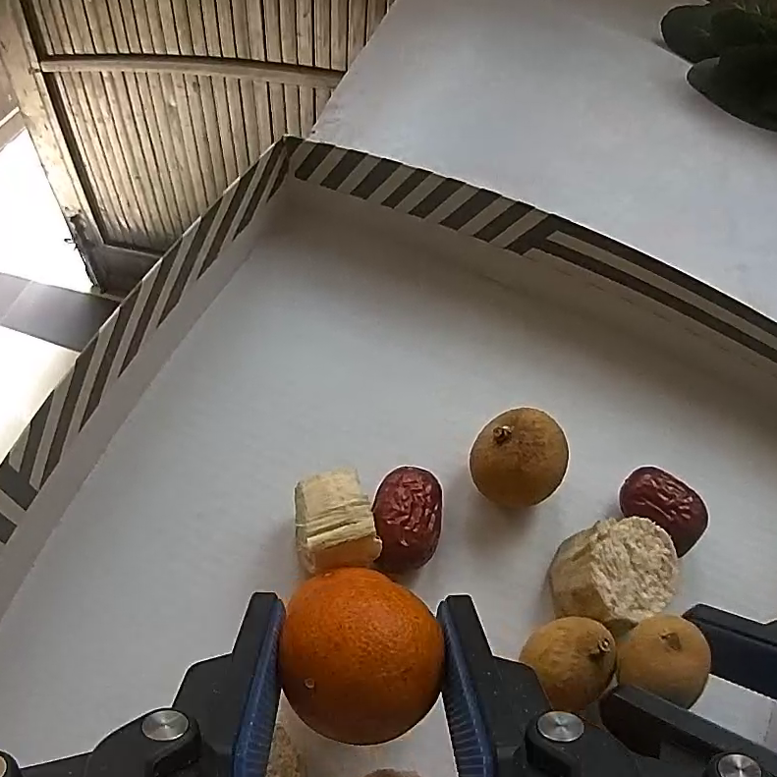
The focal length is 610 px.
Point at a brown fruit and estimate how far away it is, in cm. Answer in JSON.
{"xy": [521, 452], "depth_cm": 15.0}
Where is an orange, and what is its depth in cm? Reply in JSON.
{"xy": [362, 642], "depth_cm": 9.9}
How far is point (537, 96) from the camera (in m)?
0.271
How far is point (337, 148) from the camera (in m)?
0.185
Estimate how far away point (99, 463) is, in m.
0.170
